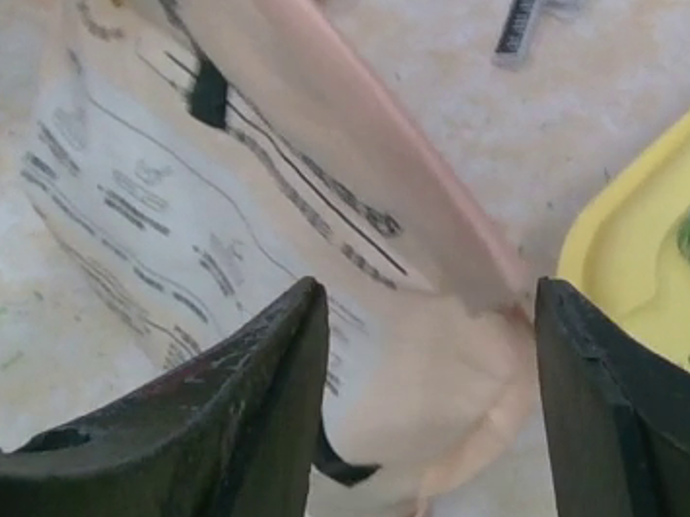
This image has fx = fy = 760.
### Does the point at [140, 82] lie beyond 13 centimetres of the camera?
yes

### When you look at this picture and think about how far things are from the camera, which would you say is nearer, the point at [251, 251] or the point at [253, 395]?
the point at [253, 395]

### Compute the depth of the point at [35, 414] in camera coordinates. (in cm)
42.1 centimetres

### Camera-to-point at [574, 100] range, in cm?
46.8 centimetres

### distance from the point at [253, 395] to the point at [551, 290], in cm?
6.1 centimetres

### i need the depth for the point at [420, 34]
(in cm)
50.1 centimetres

